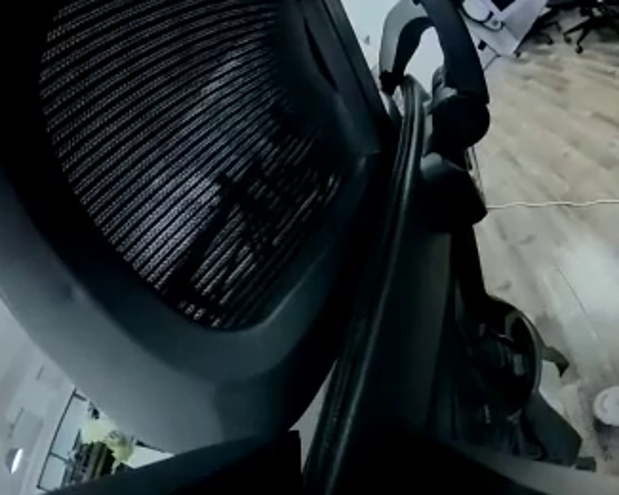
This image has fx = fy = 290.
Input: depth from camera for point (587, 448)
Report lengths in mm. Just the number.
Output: 467
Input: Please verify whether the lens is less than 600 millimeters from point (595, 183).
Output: No.
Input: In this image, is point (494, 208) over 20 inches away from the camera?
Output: Yes.
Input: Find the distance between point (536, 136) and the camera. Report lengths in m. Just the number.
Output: 1.433
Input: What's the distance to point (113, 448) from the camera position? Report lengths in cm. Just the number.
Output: 59.9
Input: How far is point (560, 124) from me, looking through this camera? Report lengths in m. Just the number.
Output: 1.314
